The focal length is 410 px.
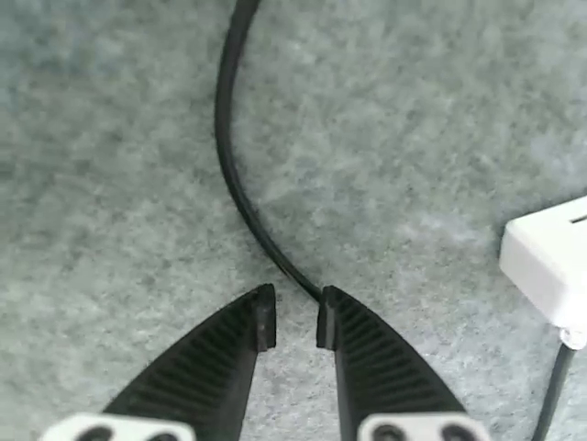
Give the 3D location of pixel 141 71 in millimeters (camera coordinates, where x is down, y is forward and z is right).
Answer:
(-30, 84, -32)

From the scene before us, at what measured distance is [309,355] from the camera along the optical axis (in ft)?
0.472

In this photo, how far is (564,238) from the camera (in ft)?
0.390

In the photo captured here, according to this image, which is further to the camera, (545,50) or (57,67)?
(545,50)

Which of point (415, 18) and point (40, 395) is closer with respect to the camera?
point (415, 18)

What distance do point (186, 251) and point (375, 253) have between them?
0.056 meters

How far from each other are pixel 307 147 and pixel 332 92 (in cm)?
1.4

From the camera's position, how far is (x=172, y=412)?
0.079 meters

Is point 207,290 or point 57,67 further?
point 207,290

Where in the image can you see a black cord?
(230,156)

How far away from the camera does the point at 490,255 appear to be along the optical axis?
0.462ft

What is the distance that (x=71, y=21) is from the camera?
7.6 cm

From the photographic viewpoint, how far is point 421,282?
139 millimetres

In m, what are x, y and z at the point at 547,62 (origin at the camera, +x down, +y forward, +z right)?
(-0.041, 0.107, 0.063)

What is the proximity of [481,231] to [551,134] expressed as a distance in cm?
3.5

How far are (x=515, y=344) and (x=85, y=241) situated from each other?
0.167 m

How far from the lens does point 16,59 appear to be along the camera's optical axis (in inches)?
3.02

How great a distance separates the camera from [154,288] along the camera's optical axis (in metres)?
0.111
